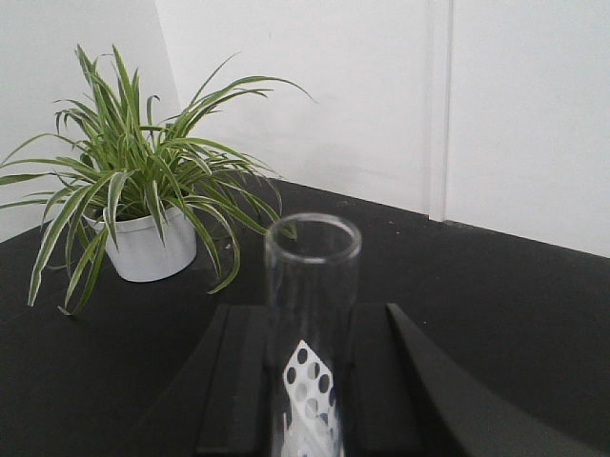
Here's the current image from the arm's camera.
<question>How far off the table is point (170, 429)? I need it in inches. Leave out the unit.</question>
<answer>14.9</answer>
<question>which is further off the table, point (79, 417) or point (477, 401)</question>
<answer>point (477, 401)</answer>
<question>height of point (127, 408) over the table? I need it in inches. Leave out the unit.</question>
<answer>0.0</answer>
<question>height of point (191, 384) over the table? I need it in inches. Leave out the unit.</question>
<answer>14.8</answer>
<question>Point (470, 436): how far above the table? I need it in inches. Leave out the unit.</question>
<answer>15.0</answer>
